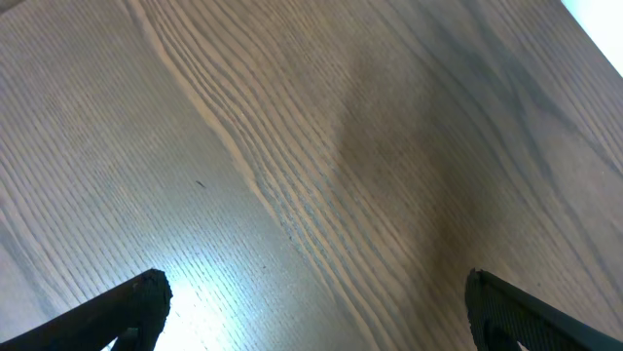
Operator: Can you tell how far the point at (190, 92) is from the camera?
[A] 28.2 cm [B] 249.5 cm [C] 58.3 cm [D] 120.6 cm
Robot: [A] 28.2 cm
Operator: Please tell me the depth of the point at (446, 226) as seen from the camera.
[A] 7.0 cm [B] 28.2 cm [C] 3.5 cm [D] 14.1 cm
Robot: [B] 28.2 cm
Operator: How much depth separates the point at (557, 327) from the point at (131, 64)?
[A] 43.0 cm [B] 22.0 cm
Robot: [B] 22.0 cm
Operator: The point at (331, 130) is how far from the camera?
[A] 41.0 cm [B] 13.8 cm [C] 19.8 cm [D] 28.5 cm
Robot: [D] 28.5 cm
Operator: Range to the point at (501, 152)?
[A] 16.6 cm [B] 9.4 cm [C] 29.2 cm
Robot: [C] 29.2 cm
